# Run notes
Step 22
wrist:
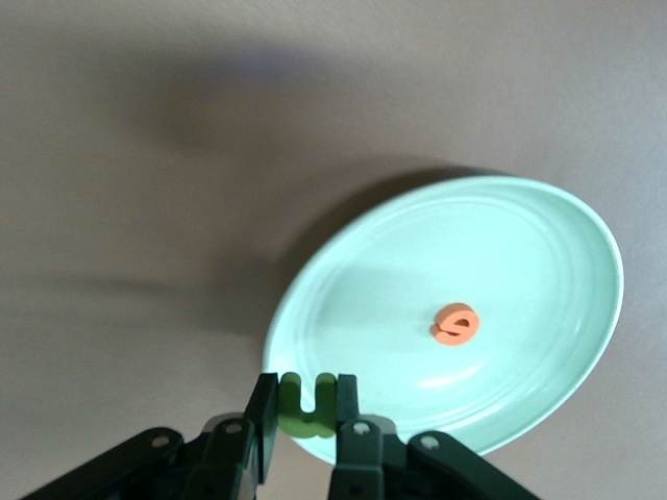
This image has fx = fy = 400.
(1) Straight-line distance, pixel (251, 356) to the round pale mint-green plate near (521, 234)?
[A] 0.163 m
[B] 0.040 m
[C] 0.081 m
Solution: A
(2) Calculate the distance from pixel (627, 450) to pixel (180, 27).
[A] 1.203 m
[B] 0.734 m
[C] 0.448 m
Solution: C
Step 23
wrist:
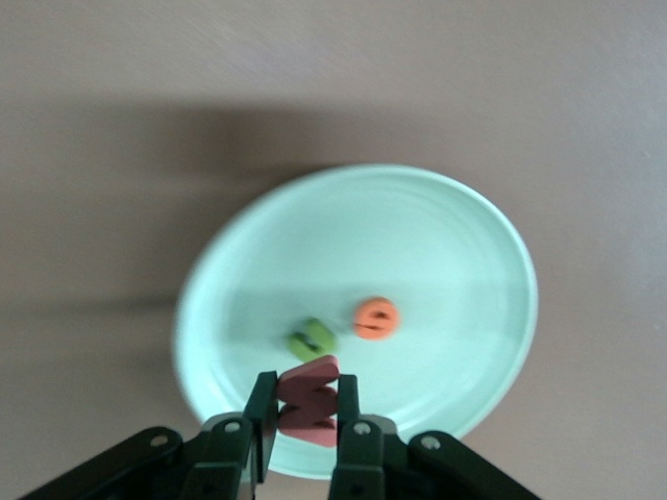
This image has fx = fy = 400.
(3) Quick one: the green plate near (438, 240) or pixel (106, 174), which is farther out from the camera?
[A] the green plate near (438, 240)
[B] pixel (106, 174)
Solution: A
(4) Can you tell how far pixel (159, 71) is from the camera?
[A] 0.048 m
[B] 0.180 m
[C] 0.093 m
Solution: B
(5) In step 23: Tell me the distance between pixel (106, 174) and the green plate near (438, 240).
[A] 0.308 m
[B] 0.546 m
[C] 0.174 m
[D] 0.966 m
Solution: C
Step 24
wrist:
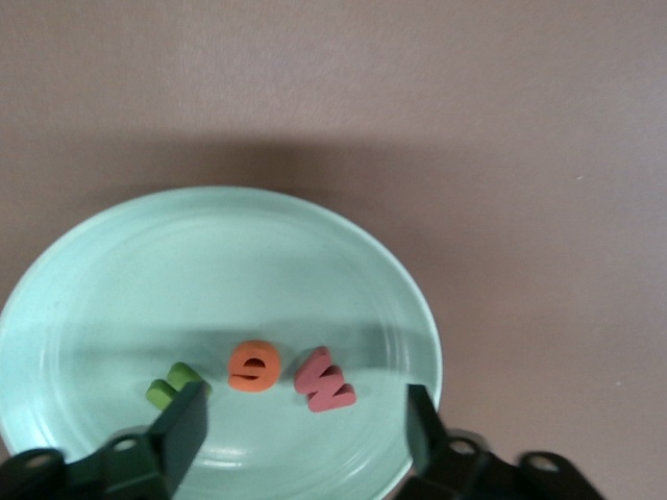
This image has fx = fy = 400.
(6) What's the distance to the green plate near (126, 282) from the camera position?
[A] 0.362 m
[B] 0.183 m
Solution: B
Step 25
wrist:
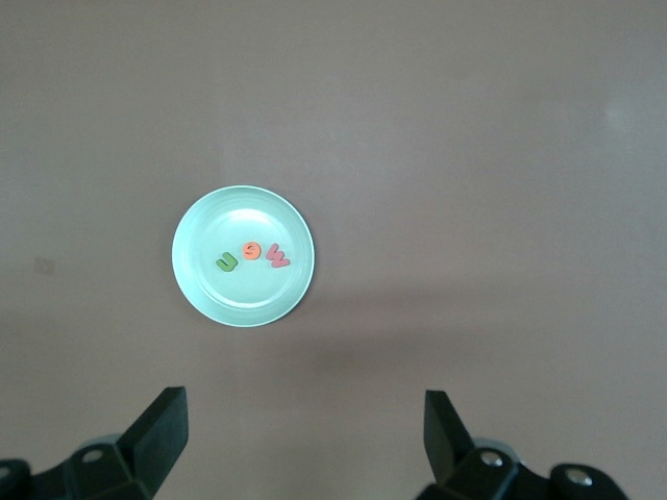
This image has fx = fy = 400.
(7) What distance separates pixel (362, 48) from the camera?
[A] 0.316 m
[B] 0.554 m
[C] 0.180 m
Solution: B
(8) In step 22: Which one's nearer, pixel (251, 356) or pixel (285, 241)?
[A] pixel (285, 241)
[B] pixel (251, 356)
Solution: A
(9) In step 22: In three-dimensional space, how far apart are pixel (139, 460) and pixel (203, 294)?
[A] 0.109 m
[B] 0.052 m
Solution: A
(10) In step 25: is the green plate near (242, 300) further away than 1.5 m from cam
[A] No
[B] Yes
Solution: A
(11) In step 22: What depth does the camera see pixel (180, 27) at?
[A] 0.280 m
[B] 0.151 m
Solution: B
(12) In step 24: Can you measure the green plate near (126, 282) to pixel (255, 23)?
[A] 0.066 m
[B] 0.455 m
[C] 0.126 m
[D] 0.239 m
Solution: C
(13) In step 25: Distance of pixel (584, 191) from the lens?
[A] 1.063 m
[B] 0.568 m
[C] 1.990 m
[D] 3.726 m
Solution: B
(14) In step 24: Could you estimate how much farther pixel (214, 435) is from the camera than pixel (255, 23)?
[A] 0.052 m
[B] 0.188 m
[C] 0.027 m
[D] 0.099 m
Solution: A
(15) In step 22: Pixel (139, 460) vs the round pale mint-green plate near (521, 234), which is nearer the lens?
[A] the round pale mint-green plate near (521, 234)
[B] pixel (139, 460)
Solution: B
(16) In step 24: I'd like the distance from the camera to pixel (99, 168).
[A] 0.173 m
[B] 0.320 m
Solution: A
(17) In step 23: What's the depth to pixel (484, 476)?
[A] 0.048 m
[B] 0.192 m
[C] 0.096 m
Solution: C
